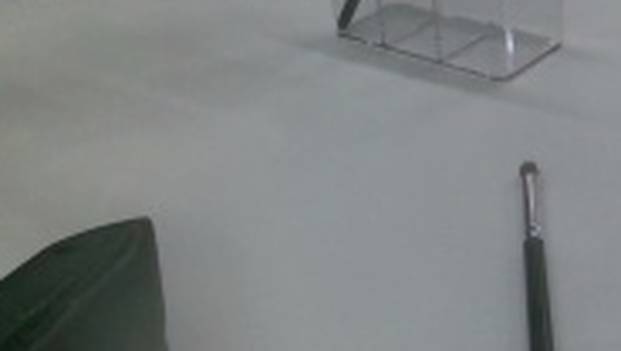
### Tell me the distance from the viewpoint to the loose brush at (538,335).
(A) 48 mm
(B) 101 mm
(C) 445 mm
(D) 212 mm
D

### Tell me the distance from the viewpoint to pixel (153,79).
(A) 434 mm
(B) 753 mm
(C) 1308 mm
A

### Tell me the distance from the viewpoint to pixel (450,305).
(A) 448 mm
(B) 848 mm
(C) 237 mm
C

### Tell me the distance from the viewpoint to pixel (558,136).
(A) 309 mm
(B) 581 mm
A

### Tell me the distance from the viewpoint to pixel (551,32).
(A) 710 mm
(B) 374 mm
B

